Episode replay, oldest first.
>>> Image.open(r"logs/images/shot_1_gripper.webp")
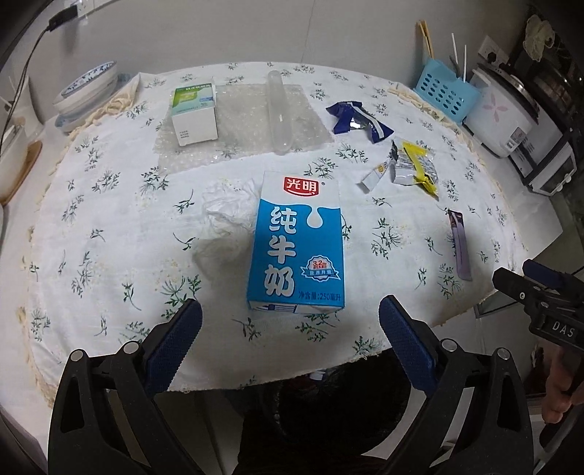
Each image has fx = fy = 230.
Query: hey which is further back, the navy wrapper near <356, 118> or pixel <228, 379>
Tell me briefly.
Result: The navy wrapper near <356, 118> is further away.
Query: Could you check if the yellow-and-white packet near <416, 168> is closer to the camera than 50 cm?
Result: Yes.
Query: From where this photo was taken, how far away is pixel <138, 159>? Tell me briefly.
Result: The camera is 22.4 cm from pixel <138, 159>.
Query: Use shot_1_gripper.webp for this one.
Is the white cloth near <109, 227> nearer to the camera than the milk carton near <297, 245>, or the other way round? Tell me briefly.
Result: The nearer one is the milk carton.
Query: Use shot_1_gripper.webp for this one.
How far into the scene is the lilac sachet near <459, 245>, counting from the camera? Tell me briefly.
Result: 23.4 cm or so.
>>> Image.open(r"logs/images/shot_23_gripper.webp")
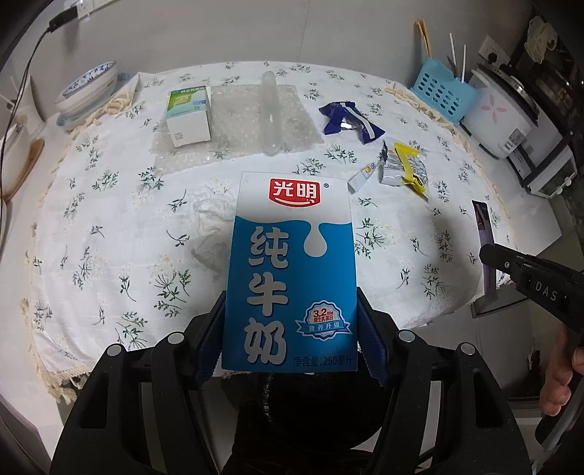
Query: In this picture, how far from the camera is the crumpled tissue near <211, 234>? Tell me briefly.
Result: About 20.9 cm from the camera.
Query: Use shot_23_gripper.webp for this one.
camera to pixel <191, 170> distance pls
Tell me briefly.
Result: I'd say 23.7 cm.
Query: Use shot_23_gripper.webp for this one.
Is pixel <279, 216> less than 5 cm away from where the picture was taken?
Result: No.
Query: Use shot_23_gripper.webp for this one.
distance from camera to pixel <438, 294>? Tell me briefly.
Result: Roughly 21.1 cm from the viewpoint.
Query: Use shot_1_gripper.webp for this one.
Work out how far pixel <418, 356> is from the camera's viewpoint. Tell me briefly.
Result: Estimated at 6.6 cm.
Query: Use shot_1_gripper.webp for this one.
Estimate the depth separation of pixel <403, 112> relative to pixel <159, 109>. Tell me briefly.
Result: About 9.4 cm further away.
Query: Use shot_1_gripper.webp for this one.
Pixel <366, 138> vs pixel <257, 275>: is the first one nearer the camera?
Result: No.
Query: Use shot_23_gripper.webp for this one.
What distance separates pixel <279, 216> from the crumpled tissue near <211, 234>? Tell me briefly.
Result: It's about 11.5 cm.
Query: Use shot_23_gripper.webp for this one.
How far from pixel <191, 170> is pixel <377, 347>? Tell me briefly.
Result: Around 25.1 cm, point to point.
